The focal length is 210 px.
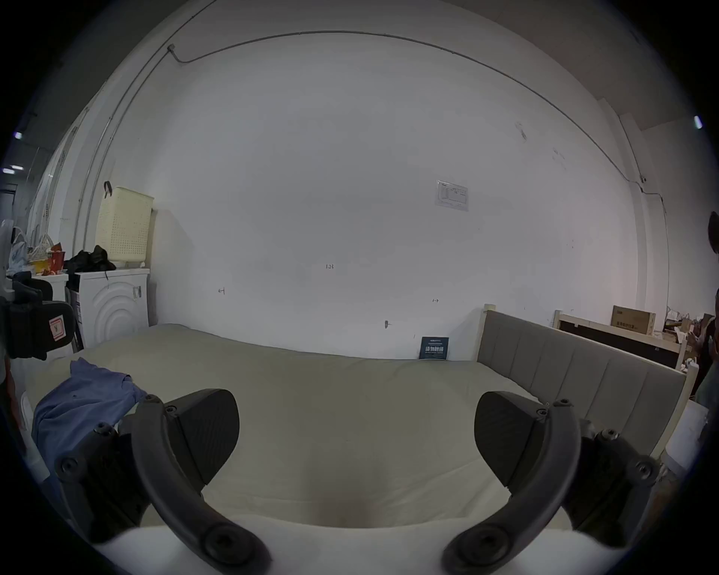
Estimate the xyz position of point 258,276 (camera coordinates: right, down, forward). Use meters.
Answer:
(-0.559, -0.066, 1.093)

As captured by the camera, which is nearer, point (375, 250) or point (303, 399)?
point (303, 399)

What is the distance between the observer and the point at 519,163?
113.8 cm

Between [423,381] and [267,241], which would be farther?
[267,241]

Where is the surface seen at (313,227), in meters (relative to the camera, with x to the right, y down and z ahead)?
(-0.248, -0.327, 1.093)

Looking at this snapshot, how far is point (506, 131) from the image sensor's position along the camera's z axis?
1112mm

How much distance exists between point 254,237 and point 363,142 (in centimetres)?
84.0

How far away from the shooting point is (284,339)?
3.685 feet

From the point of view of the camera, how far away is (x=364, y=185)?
3.580 feet

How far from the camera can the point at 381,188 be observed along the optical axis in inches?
43.24

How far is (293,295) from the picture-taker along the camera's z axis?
111.2 centimetres

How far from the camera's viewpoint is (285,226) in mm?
1083

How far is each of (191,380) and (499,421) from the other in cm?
88.1

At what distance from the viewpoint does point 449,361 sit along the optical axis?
1.13 meters

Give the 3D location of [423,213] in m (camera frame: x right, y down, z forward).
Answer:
(0.360, -0.419, 1.123)

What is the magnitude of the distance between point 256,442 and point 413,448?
1.330ft

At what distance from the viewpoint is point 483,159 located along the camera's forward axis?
1118 millimetres

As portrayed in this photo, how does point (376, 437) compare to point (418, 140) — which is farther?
point (418, 140)

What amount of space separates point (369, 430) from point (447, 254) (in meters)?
0.99

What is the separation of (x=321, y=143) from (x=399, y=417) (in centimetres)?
138.7

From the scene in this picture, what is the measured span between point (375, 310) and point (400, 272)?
247 millimetres

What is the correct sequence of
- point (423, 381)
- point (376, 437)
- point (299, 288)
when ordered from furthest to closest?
point (299, 288)
point (423, 381)
point (376, 437)

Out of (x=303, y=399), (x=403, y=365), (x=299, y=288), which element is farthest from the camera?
(x=299, y=288)
